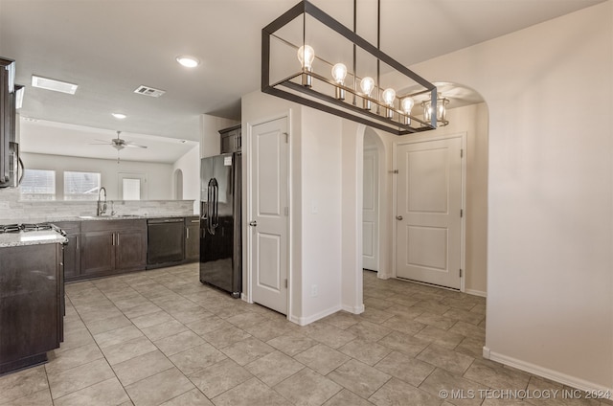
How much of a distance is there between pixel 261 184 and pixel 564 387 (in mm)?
3010

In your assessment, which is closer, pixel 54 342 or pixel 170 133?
pixel 54 342

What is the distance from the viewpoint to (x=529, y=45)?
2182mm

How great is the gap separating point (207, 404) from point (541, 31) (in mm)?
3301

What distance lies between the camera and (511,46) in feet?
7.38

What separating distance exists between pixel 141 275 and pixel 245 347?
325cm

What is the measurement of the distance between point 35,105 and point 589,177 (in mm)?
5873

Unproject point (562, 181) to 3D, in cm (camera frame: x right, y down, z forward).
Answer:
(174, -15, 206)

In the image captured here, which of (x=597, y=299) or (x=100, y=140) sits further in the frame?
(x=100, y=140)

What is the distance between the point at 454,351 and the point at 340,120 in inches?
96.2

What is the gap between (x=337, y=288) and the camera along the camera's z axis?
334 centimetres

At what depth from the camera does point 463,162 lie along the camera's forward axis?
13.2 feet

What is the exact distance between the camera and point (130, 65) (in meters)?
2.86

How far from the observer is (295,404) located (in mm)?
1803

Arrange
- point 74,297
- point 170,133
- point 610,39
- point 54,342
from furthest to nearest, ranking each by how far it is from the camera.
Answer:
point 170,133
point 74,297
point 54,342
point 610,39

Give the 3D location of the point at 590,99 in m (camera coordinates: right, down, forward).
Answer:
(1.84, -0.67, 1.97)

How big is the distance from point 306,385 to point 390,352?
0.78 meters

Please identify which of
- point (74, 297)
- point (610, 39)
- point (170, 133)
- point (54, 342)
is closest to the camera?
point (610, 39)

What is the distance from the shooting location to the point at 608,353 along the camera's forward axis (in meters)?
1.91

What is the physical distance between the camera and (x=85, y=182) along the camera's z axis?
730cm

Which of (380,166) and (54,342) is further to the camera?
(380,166)

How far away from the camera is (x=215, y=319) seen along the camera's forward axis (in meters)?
3.10

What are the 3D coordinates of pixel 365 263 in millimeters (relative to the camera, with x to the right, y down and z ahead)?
(1000, 1033, 5156)
